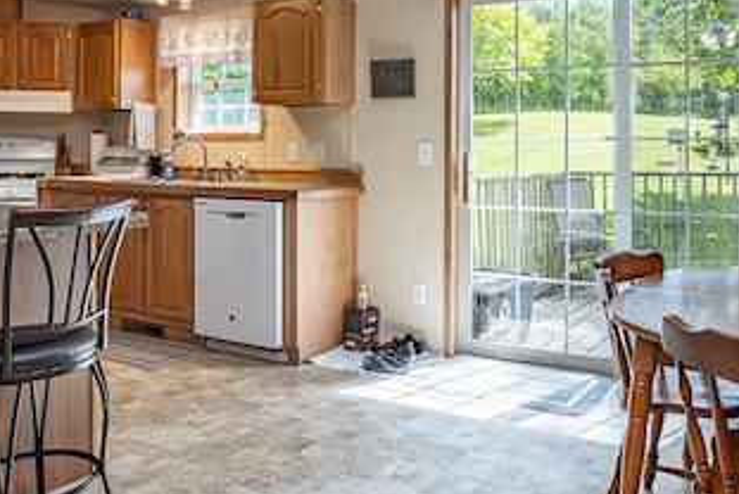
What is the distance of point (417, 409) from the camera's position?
3285mm

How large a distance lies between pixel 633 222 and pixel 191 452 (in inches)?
92.3

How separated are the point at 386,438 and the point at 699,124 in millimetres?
2108

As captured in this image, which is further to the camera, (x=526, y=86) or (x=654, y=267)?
(x=526, y=86)

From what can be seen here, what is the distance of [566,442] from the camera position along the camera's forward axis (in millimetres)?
2872

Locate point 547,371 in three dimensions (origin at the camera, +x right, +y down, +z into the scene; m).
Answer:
(0.98, 0.66, 3.79)

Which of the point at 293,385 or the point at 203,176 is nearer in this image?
the point at 293,385

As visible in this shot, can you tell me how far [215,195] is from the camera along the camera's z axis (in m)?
4.08

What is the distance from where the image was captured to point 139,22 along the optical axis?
198 inches

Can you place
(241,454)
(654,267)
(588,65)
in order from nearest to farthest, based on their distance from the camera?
(654,267) → (241,454) → (588,65)

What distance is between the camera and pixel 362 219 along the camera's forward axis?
4.39m

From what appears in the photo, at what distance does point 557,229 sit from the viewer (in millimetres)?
3776

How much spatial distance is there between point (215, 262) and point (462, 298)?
1446 mm

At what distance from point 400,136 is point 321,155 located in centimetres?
60

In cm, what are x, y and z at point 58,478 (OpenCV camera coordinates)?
(-107, 78, 267)

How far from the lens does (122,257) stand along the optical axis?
4640mm

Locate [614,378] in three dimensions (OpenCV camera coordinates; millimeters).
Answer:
(1287, 674, 3627)

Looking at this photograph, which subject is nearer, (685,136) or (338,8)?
(685,136)

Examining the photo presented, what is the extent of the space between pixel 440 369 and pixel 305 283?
2.90 ft

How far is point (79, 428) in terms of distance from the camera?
2.73 metres

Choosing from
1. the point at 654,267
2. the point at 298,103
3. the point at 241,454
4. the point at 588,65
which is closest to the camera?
the point at 654,267

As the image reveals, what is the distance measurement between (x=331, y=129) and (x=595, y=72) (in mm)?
1725

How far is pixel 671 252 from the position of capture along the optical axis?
3.45 m
